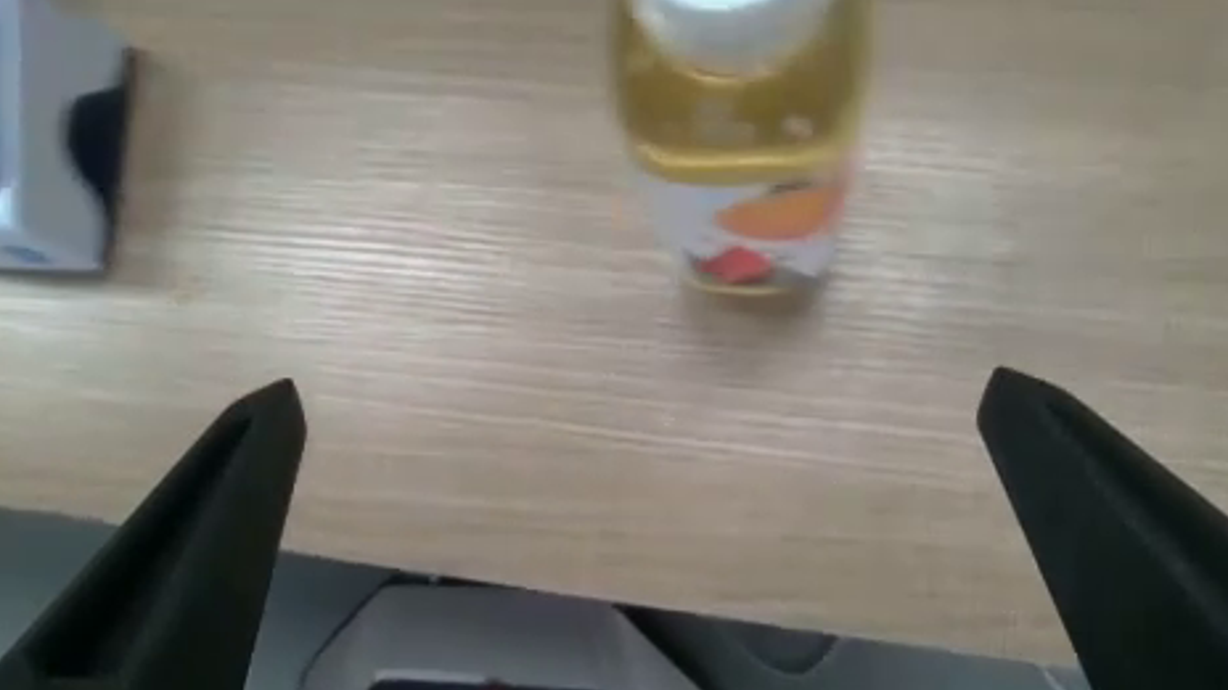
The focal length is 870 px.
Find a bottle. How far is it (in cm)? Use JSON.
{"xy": [750, 122], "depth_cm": 18.9}
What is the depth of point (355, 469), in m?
0.367
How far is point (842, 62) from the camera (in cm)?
18.2
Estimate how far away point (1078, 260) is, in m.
0.311
